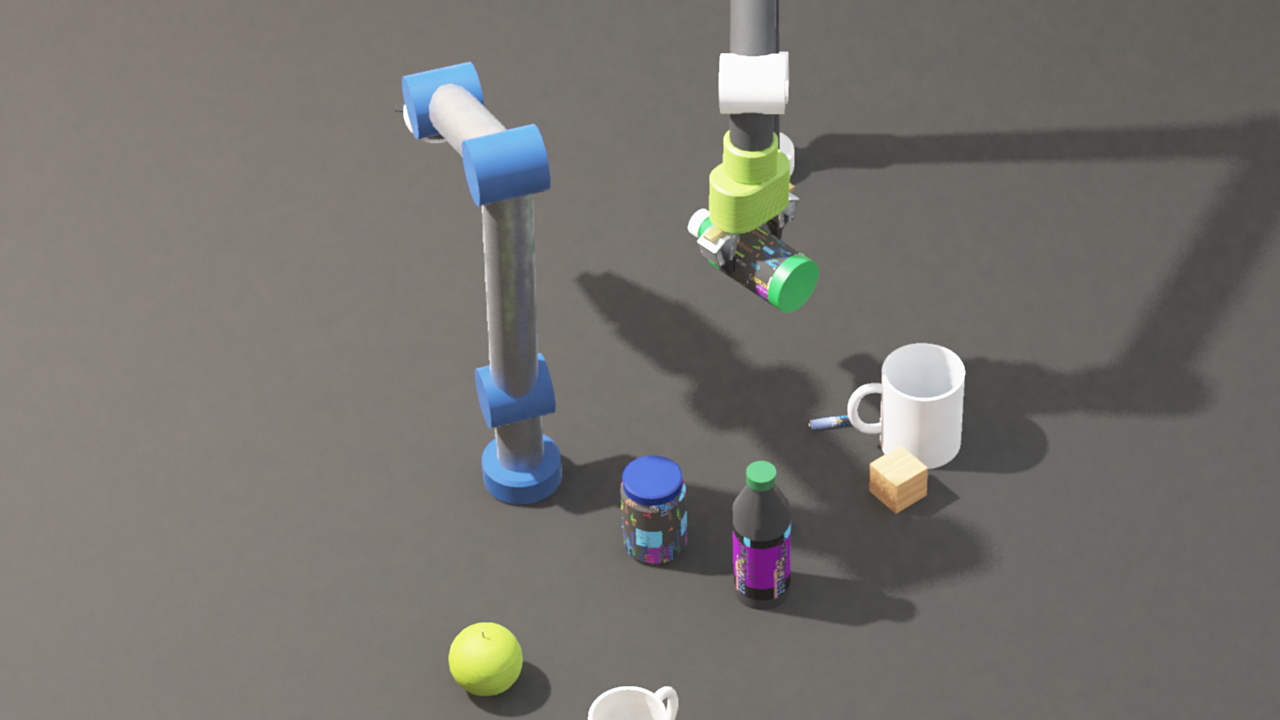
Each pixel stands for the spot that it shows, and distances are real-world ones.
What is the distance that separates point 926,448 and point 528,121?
765mm

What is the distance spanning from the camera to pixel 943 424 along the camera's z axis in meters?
3.177

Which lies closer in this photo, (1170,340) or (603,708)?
(603,708)

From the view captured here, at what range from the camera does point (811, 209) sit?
3.535 metres

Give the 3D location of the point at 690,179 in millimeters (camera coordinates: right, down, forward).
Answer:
(61, -219, 3583)

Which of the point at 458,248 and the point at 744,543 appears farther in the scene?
the point at 458,248

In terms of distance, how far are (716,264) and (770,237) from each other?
0.069 m

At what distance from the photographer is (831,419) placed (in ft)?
10.706

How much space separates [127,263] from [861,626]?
1028mm

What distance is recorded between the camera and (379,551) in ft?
10.364

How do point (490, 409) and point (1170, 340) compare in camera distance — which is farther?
point (1170, 340)

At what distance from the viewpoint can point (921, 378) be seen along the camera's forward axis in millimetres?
3240

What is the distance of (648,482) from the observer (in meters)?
3.073

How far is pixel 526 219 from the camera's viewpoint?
113.93 inches

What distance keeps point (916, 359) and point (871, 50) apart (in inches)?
26.03

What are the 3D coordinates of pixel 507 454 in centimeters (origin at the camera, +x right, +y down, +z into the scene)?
(-14.2, 10.1, 317.3)

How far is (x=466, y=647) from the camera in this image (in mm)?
2972
